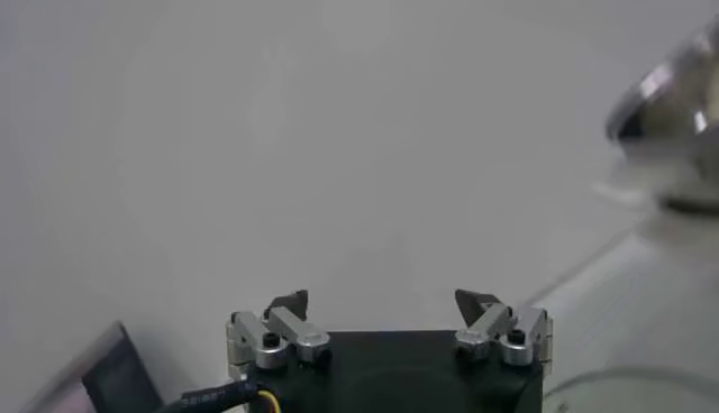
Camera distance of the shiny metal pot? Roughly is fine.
0.37 metres
